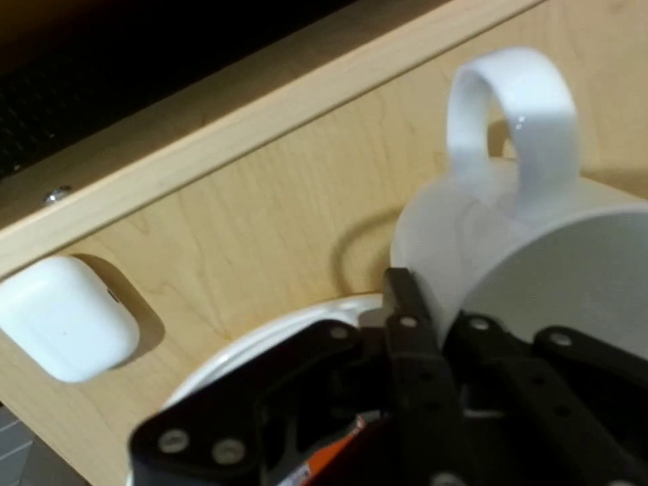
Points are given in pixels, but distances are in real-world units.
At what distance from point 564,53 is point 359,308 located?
0.536ft

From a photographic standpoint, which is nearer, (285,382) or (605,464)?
(605,464)

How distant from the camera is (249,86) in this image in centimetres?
25.3

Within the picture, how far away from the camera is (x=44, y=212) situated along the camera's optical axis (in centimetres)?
21.2

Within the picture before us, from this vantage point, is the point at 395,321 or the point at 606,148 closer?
the point at 395,321

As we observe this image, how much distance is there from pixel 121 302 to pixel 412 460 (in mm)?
196

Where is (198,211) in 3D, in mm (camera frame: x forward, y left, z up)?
(226, 57, 14)

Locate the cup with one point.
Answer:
[459, 222]

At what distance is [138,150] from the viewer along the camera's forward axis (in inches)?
9.18

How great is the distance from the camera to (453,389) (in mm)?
93

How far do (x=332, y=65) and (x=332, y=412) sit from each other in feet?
0.490

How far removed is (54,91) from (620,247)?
0.945 m

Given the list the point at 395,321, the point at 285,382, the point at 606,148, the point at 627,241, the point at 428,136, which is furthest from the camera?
the point at 606,148

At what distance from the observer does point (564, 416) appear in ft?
0.280

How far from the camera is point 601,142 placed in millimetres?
272

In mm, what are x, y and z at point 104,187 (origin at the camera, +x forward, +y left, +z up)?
(212, 93, 24)

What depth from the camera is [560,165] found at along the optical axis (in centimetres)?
12.7

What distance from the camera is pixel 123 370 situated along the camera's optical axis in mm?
250
